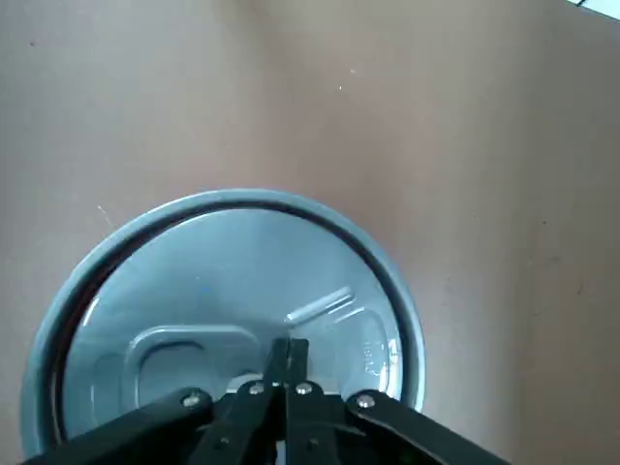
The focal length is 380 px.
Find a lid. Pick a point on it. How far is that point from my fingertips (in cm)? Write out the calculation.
Where the fingertips would meet: pixel (291, 359), depth ~ 15.6 cm
Lid: pixel (214, 275), depth ~ 16.1 cm
Forward = object depth - fingertip depth = 16.1 - 15.6 = 0.5 cm
Right of the fingertips ~ -3.3 cm
Down from the fingertips ~ -3.5 cm
Straight-line distance = sqrt(forward**2 + right**2 + down**2) = sqrt(0.5**2 + (-3.3)**2 + (-3.5)**2) = 4.8 cm
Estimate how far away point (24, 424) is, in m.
0.134
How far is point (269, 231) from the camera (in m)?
0.168
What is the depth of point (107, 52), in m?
0.346
